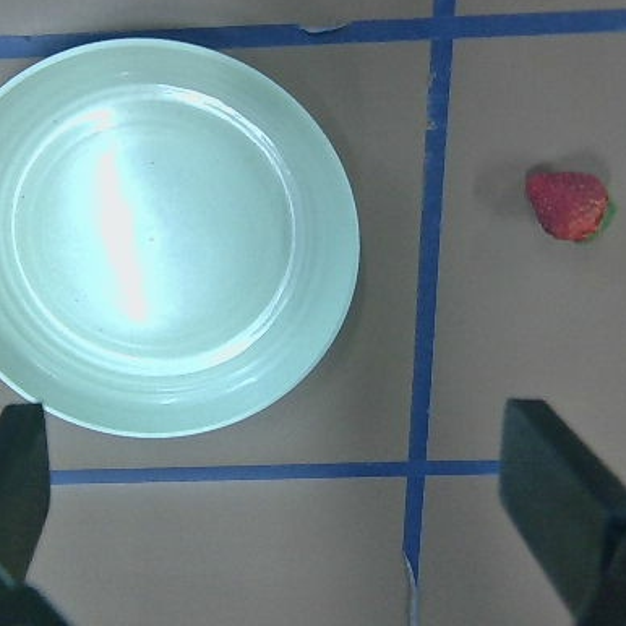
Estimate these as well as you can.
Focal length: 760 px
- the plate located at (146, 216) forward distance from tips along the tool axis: 20.9 centimetres.
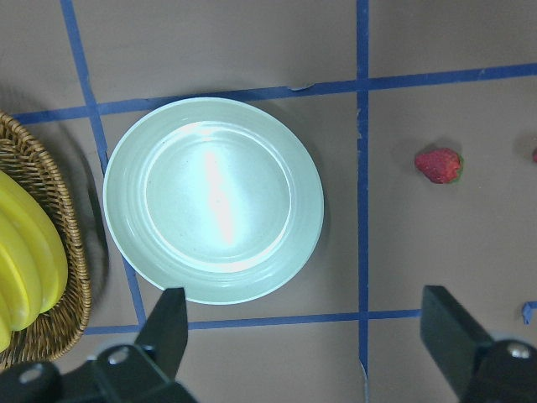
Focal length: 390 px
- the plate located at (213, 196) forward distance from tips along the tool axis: 20.8 centimetres.
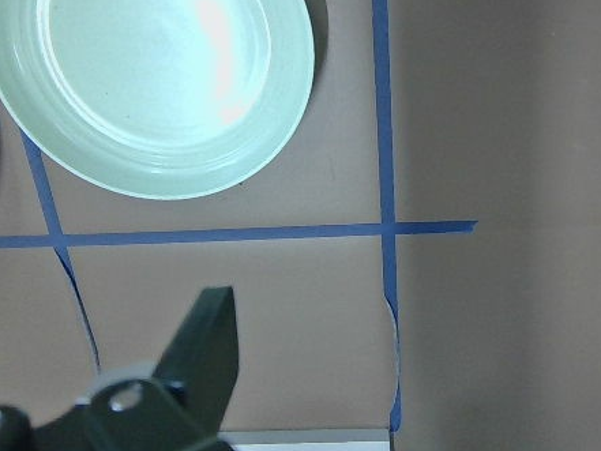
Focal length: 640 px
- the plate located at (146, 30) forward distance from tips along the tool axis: 24.4 centimetres.
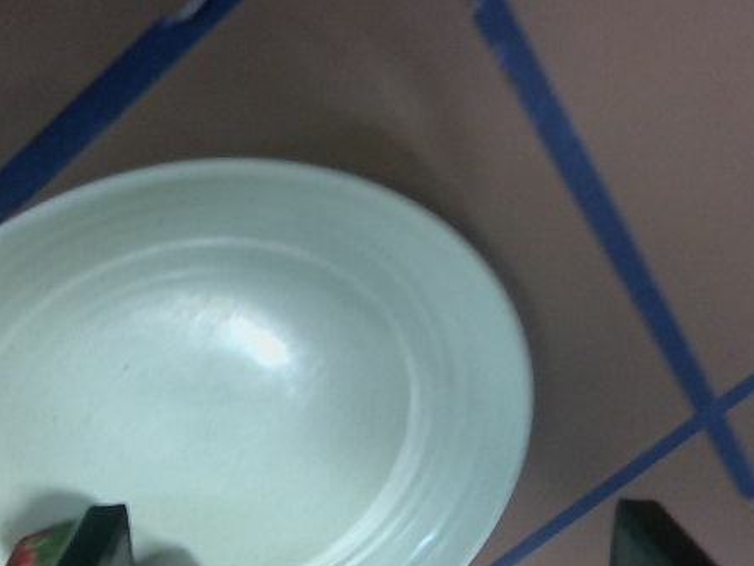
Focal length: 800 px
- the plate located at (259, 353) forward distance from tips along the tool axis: 7.6 centimetres.
